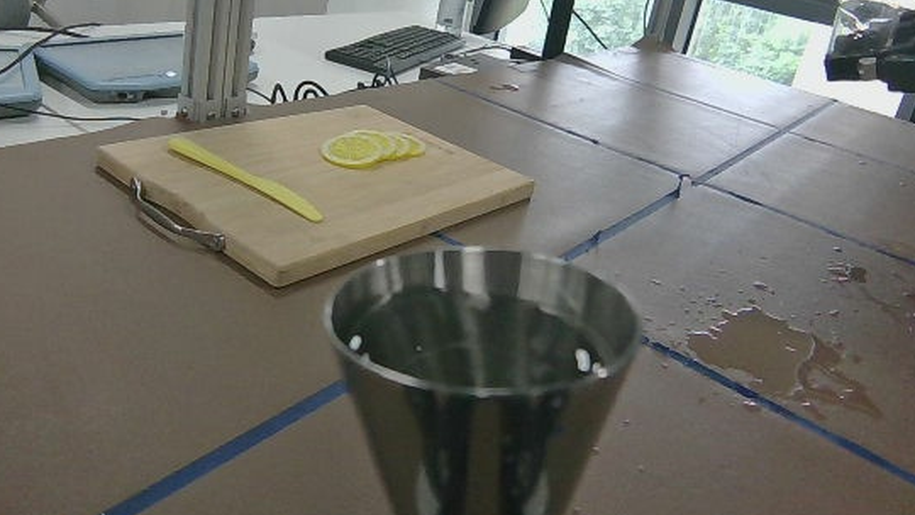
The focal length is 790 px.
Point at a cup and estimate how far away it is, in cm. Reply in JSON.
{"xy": [451, 398], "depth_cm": 18.0}
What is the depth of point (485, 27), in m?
1.329
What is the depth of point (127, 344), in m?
0.457
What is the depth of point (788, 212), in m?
0.875
